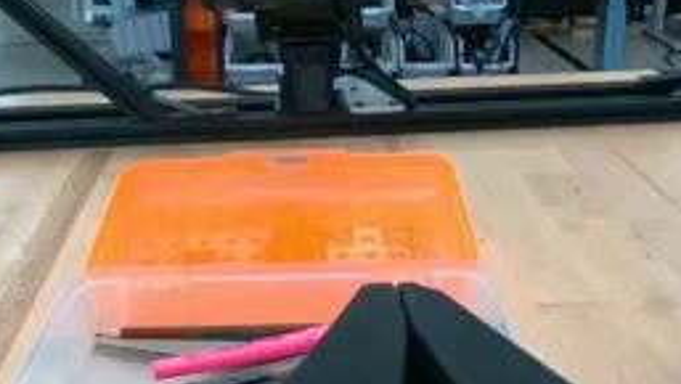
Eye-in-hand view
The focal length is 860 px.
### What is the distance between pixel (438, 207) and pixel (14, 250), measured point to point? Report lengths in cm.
26.9 cm

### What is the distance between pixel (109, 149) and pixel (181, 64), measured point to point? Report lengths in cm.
185.8 cm

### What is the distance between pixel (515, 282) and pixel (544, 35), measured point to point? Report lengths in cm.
325.4 cm

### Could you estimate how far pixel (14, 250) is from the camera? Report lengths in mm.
538 mm

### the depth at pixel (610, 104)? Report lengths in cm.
75.1 cm

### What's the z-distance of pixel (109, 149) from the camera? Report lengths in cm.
70.9 cm

